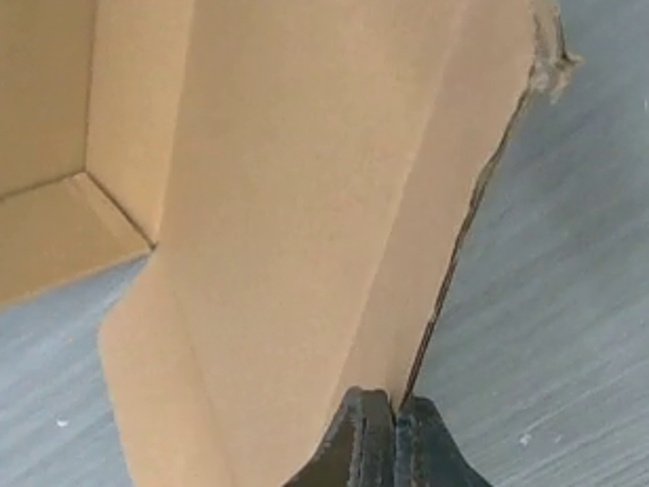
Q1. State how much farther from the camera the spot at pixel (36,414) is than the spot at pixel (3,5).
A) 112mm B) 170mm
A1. A

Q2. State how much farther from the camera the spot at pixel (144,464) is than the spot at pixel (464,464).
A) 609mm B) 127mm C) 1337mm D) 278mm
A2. D

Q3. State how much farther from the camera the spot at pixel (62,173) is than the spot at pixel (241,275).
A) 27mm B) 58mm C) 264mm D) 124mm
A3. D

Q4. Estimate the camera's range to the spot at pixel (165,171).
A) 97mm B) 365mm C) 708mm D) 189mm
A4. B

